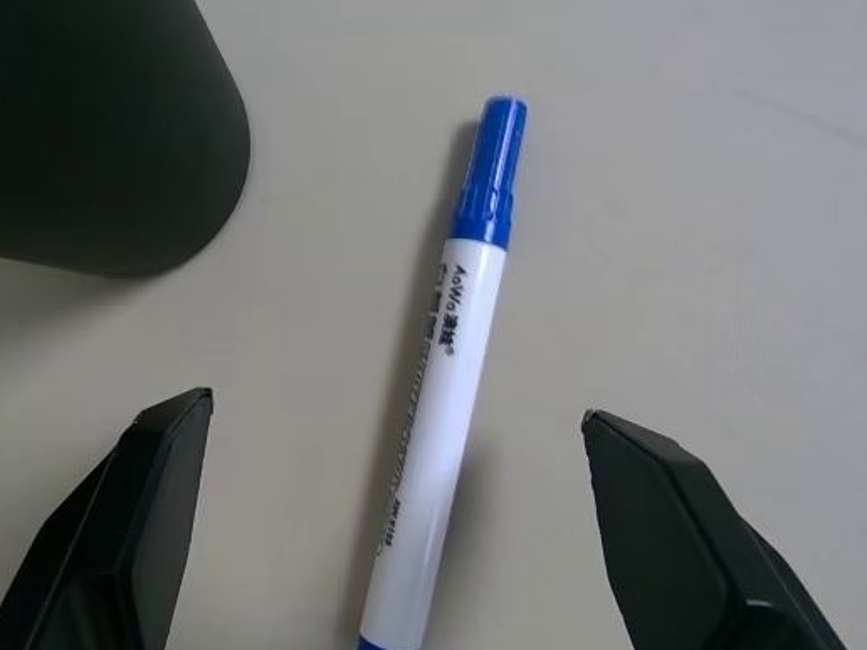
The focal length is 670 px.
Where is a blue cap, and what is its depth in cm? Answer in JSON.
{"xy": [489, 177], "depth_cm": 14.4}
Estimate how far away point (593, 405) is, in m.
0.149
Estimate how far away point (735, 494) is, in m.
0.146
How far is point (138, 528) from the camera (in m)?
0.084
